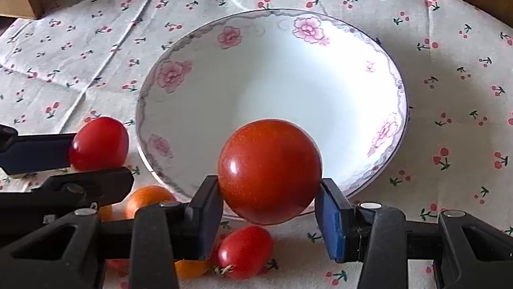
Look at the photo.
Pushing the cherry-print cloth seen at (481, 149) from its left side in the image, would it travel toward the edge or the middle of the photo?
the edge
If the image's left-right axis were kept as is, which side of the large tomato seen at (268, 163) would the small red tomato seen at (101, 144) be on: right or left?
left
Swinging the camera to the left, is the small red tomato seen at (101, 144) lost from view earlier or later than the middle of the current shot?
later
